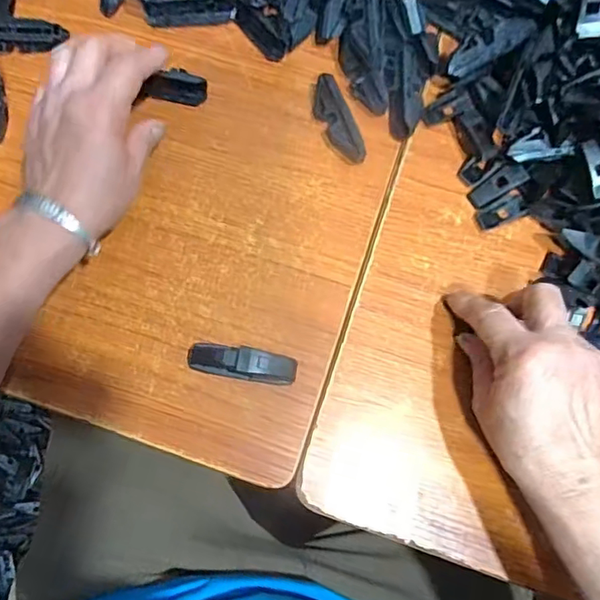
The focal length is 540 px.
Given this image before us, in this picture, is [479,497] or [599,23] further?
[599,23]

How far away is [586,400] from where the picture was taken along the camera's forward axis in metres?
0.33

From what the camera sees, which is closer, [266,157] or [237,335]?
[237,335]

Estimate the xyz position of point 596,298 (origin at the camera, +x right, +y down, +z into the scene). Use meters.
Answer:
(0.214, 0.002, 0.424)

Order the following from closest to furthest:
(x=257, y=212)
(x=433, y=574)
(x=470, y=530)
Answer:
(x=470, y=530) → (x=257, y=212) → (x=433, y=574)

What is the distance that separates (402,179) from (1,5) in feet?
1.18

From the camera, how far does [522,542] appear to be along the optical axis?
37.3 centimetres

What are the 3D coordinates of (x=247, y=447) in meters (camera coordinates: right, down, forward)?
(-0.038, 0.105, 0.369)

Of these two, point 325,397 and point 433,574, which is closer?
point 325,397

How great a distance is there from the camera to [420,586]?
45.6 cm

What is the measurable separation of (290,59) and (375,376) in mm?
270

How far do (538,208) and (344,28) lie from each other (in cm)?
20.8

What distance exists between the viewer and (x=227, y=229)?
416mm

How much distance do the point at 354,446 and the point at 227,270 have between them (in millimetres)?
159

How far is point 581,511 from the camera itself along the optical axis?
1.020 ft

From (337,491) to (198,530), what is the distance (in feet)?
0.46

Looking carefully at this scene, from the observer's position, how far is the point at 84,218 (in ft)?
1.09

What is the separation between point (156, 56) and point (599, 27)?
0.31 metres

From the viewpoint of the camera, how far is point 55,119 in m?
0.34

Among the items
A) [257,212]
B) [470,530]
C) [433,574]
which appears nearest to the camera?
[470,530]

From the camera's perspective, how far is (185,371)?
0.38 m

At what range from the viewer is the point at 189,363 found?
0.38 m

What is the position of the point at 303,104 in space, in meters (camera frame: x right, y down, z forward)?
(0.000, -0.156, 0.453)
